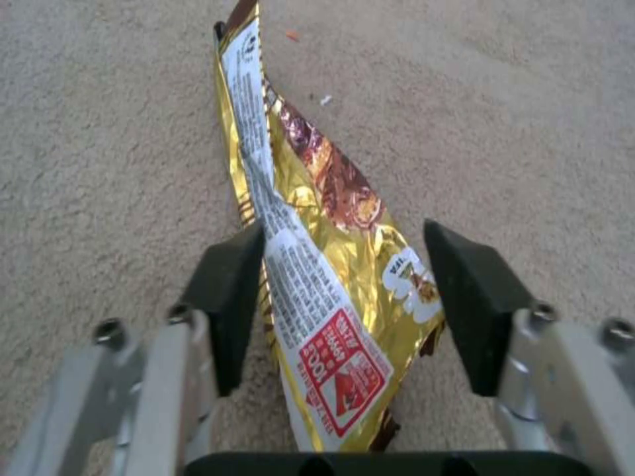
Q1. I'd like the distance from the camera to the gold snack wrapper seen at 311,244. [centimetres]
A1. About 15 cm from the camera.

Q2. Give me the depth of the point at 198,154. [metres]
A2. It's about 0.19 m away.

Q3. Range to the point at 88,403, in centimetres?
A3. About 6 cm from the camera.

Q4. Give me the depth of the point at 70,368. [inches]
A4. 3 in or so.

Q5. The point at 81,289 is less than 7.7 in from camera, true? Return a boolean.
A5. True

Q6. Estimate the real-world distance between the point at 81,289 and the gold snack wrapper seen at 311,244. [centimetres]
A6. 11 cm

